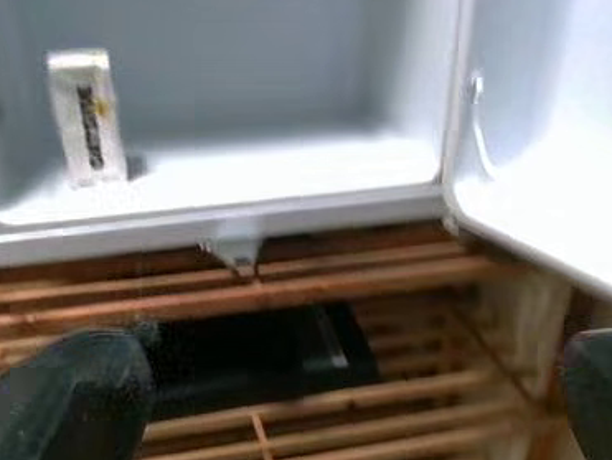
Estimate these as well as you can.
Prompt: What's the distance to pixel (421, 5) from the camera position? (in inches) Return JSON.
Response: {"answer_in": 21.5}

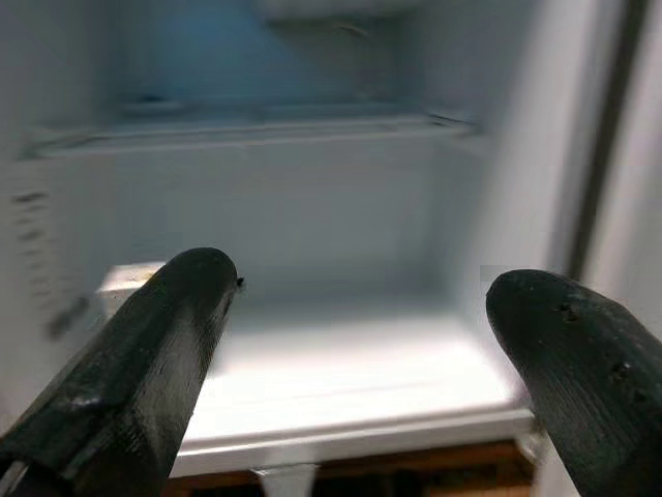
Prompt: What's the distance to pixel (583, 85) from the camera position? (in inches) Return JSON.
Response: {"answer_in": 8.7}

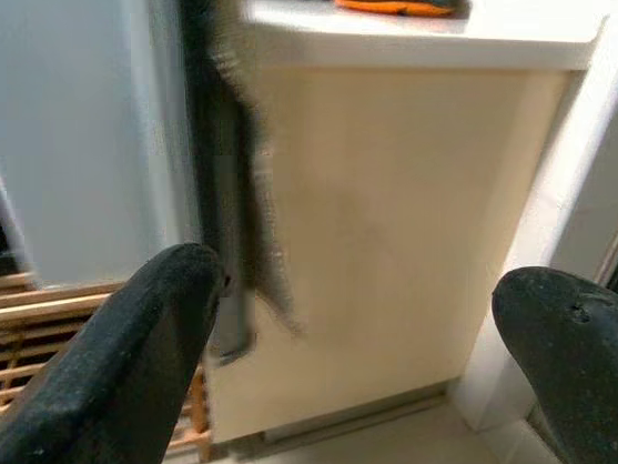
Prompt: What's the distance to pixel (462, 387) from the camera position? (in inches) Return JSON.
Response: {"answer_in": 35.3}

